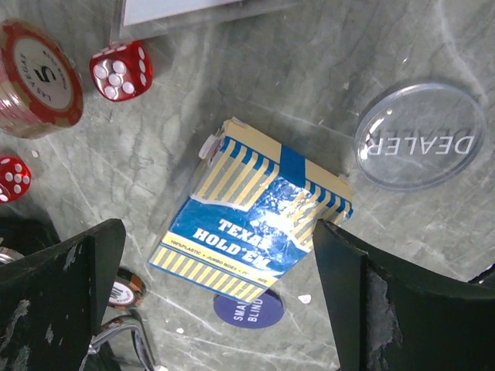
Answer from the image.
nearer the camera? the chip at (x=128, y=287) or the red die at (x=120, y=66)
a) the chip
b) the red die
b
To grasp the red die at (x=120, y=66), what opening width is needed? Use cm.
2.3 cm
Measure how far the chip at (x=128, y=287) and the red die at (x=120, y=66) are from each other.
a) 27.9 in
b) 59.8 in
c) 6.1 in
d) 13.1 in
c
